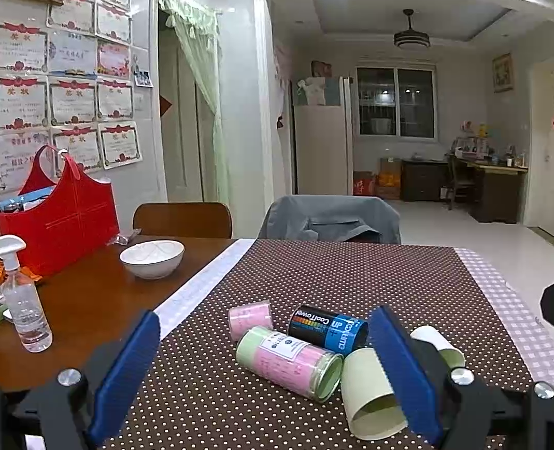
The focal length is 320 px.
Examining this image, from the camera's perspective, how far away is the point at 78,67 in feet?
3.233

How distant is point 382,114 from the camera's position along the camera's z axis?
15.518ft

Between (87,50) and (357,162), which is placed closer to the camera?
(87,50)

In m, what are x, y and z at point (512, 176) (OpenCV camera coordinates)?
(3.039, -0.622, 3.251)

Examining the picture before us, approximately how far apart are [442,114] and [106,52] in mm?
4834

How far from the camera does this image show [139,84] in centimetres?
140.5

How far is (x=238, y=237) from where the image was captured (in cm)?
273.3

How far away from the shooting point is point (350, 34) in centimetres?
411.8

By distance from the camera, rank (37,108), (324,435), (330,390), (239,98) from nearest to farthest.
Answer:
(324,435), (330,390), (37,108), (239,98)

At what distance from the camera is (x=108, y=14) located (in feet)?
3.549

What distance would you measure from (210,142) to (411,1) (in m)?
2.781

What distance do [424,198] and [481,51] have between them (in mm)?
2562

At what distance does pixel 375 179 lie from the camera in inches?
190.05

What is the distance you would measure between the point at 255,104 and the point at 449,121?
3623 millimetres

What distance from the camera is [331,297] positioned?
2.043ft

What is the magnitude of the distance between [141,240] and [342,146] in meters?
3.258

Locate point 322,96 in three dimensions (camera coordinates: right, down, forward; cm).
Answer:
(56.9, -159.1, 371.1)

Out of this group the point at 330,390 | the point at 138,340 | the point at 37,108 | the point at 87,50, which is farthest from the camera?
the point at 87,50

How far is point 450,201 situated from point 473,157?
0.776 meters

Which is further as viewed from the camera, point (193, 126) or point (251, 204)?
point (251, 204)

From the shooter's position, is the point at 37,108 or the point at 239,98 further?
the point at 239,98

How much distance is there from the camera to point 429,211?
403.4cm

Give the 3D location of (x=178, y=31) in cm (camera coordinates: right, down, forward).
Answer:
(-60.2, -121.9, 167.0)
